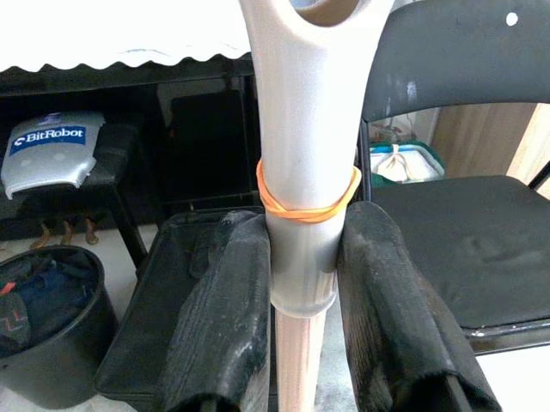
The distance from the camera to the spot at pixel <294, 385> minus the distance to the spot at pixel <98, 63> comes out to -48 centimetres.
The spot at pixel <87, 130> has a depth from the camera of 76 centimetres.
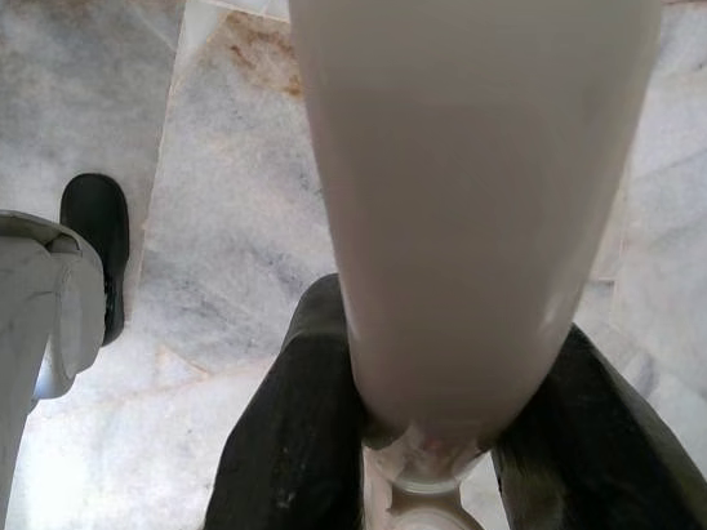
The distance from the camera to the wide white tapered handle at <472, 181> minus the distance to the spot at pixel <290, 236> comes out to -58 centimetres.
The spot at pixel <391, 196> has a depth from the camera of 7 centimetres.
